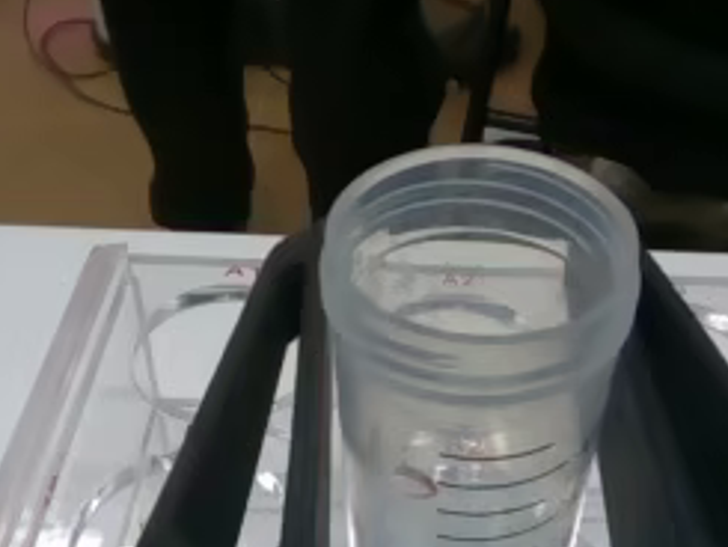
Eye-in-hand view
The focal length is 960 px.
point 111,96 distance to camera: 1.75 meters
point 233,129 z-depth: 1.17 meters
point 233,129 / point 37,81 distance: 0.77 meters
